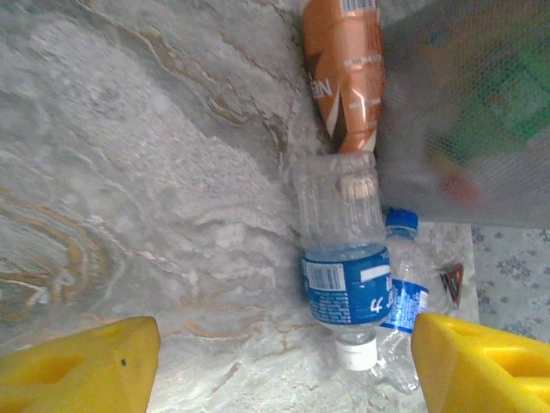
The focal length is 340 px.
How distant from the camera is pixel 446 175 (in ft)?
0.907

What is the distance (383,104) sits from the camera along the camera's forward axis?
287 millimetres

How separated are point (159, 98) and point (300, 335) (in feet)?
0.655

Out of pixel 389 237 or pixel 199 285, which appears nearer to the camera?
pixel 199 285

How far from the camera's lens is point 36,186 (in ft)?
0.508

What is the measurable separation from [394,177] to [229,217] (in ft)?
0.529

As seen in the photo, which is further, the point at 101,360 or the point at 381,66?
the point at 381,66

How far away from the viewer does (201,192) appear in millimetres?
213

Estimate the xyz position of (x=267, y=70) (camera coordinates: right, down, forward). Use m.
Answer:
(-0.009, -0.103, 0.254)

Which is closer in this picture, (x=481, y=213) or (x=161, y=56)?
(x=161, y=56)

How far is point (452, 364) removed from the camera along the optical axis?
0.236 feet

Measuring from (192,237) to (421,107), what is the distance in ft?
0.663

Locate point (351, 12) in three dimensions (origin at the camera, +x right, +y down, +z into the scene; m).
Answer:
(0.050, -0.135, 0.233)

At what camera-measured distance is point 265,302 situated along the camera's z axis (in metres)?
0.244

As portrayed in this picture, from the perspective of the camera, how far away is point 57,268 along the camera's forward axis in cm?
15.9

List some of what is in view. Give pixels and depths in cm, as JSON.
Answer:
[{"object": "orange-brown bottle", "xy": [348, 77], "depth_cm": 24.6}, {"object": "smaller bottle", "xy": [404, 301], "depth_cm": 28.2}]

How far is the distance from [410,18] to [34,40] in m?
0.276

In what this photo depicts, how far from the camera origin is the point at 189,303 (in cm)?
20.4
